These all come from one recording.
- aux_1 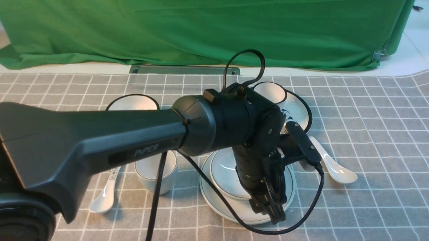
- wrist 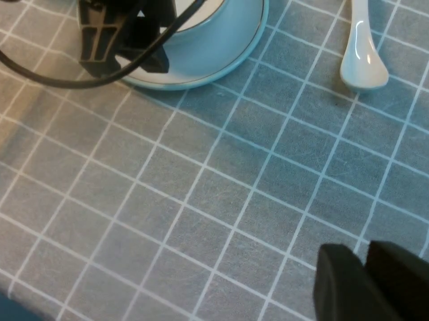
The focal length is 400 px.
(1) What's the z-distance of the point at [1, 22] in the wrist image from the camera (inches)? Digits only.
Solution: 16.2
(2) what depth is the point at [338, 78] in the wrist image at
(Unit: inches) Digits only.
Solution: 15.2
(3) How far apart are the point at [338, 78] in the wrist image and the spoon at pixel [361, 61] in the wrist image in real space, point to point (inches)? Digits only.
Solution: 1.0
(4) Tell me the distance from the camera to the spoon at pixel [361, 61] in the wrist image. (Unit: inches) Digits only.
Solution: 14.7
